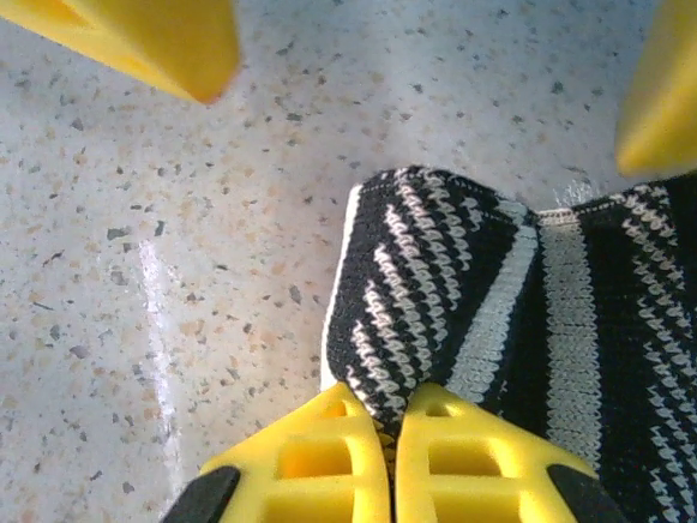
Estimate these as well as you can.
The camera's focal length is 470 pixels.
Move the jaws to point at the sock at <604, 322>: how far each way?
right 0.046 m, then up 0.011 m

How far must the jaws travel forward to reach the level of the sock at <604, 322>?
about 0.016 m

